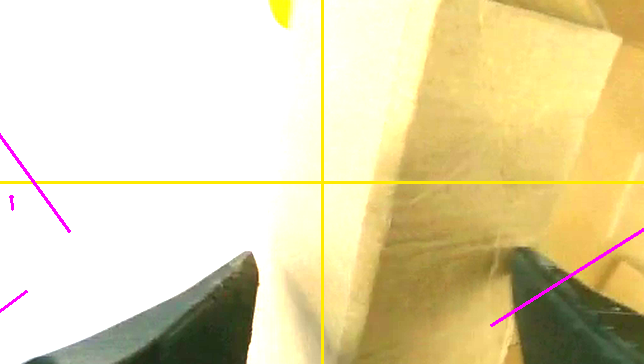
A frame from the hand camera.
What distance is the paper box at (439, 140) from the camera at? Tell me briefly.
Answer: Looks like 109 millimeters.
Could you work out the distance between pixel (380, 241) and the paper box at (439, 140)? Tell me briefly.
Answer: My estimate is 24 millimeters.
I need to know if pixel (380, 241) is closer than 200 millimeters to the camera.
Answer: yep
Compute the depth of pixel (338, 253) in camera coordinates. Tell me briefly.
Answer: Looks like 126 millimeters.
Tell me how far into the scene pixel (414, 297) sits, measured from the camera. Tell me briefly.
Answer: I'd say 124 millimeters.
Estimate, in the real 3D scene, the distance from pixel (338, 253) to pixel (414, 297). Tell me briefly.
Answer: approx 20 millimeters
